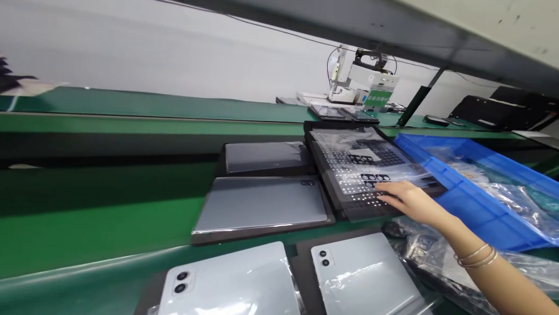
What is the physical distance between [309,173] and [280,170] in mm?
83

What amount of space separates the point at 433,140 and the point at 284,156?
0.541 m

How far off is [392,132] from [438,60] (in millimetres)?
466

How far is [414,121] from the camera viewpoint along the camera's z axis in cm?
108.4

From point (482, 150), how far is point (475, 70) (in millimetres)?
596

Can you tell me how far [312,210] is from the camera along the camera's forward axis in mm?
353

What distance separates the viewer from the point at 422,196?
0.724ft

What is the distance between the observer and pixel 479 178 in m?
0.396

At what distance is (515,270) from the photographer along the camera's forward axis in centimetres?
12.8

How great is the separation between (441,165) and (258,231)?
18.74 inches

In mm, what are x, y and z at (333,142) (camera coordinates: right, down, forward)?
(164, -60, 494)

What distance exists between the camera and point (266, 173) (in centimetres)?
48.3

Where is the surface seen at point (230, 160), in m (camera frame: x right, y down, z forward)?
(-0.125, 0.013, 0.518)

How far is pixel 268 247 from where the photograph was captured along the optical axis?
29.1cm

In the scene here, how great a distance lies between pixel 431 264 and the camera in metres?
0.229

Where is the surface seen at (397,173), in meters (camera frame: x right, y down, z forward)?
(0.305, 0.053, 0.375)

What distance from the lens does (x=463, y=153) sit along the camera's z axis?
50.4 cm
